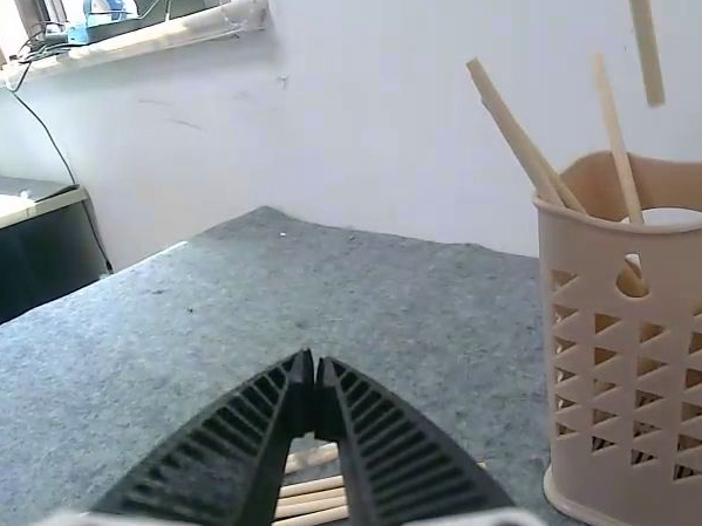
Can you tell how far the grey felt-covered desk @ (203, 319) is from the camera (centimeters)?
48.6
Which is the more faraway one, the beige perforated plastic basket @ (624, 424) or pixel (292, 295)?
pixel (292, 295)
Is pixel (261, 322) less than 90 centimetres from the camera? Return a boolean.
True
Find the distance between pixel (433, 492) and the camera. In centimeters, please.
8.4
